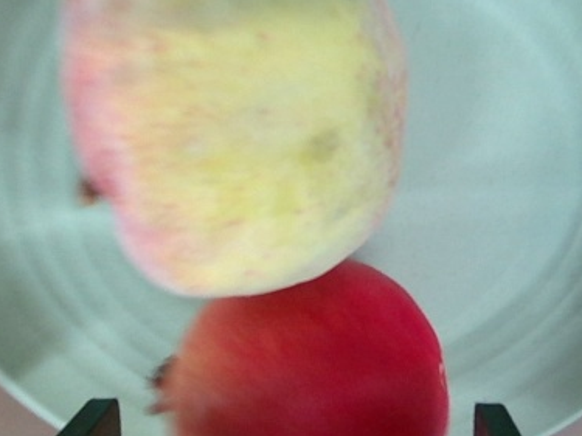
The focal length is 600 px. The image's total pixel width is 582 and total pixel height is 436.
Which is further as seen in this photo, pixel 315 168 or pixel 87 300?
pixel 87 300

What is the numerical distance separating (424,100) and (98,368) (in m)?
0.138

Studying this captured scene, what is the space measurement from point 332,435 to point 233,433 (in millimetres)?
23

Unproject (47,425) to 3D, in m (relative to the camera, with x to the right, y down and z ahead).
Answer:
(-0.093, 0.080, 0.240)

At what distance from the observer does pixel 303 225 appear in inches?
4.40

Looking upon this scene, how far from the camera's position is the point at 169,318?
0.206 metres

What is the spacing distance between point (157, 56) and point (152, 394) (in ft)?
0.491

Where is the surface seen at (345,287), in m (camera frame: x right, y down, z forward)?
(0.014, 0.017, 0.149)

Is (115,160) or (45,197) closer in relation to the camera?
(115,160)

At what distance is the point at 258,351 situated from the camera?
14.2 cm

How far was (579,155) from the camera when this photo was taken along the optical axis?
177 mm

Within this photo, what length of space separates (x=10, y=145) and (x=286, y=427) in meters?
0.104

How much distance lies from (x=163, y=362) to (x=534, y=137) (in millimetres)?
144

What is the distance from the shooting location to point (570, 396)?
20.8cm

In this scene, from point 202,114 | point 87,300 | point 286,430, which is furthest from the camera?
point 87,300

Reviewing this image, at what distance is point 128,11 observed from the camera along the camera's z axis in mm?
100

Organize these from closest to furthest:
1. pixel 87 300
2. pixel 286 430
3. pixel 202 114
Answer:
pixel 202 114, pixel 286 430, pixel 87 300

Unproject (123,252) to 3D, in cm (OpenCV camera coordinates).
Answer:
(-5.2, 1.1, 19.4)

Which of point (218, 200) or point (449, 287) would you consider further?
point (449, 287)

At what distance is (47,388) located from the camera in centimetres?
20.0

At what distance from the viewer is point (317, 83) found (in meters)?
0.100

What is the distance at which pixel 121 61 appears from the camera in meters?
0.099

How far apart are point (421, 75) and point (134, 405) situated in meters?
0.148
